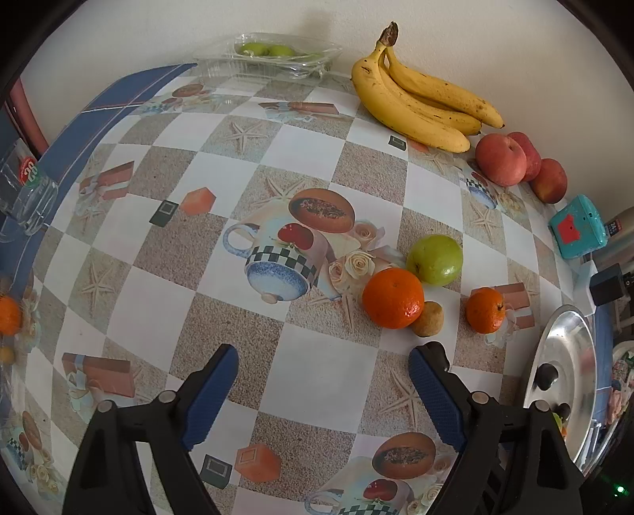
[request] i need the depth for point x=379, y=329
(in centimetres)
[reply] ~16.4 cm
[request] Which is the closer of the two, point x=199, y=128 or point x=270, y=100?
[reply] point x=199, y=128
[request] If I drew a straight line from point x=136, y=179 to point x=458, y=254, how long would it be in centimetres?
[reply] ~29.7 cm
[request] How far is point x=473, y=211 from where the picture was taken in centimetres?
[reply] ~21.5 cm
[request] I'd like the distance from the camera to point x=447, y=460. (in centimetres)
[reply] ~13.5 cm
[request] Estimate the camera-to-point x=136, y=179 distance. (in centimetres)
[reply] ~17.5 cm
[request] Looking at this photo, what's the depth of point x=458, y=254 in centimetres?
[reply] ~15.9 cm
